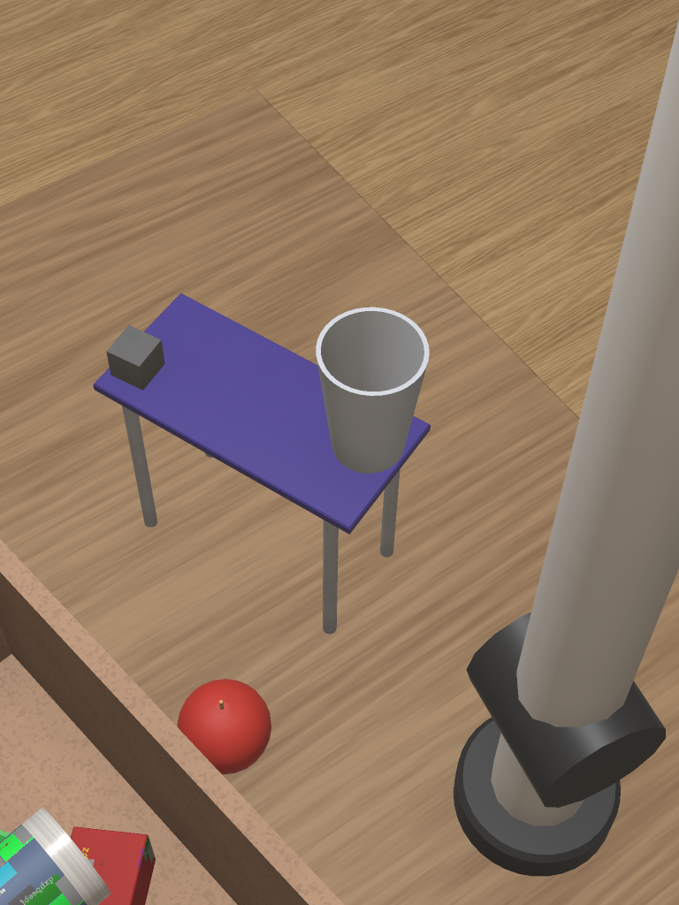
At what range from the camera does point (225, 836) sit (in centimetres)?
82.5

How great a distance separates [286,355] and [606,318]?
0.44 metres

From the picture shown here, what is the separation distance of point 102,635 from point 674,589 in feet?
1.40

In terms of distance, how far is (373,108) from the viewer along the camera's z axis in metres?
2.58

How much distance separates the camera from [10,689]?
39.84 inches

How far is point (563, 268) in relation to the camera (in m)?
2.36

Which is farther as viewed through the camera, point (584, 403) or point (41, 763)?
point (41, 763)

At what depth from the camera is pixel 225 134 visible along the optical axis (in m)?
1.34

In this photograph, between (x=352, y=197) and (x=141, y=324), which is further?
(x=352, y=197)

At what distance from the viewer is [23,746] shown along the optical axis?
0.99 m

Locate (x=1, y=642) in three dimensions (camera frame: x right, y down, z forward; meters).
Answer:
(-0.240, 0.135, 1.008)

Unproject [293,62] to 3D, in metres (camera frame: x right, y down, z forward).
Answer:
(-0.085, -0.729, 2.651)

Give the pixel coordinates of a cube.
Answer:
(135,357)

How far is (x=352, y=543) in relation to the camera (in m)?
1.09

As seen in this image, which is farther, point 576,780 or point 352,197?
point 352,197

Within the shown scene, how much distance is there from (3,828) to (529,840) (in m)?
0.35

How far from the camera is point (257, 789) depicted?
0.97 m

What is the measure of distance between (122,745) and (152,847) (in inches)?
3.51
